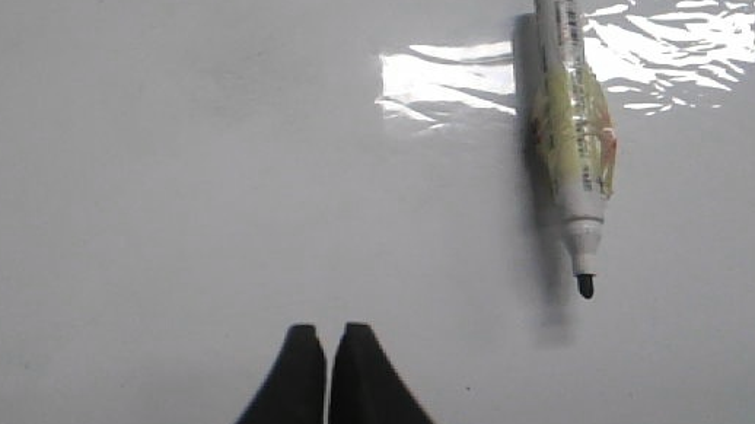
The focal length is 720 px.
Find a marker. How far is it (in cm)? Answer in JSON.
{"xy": [572, 124], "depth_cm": 25.2}
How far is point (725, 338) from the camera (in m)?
0.252
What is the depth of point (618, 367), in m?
0.250
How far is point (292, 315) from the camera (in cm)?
26.0
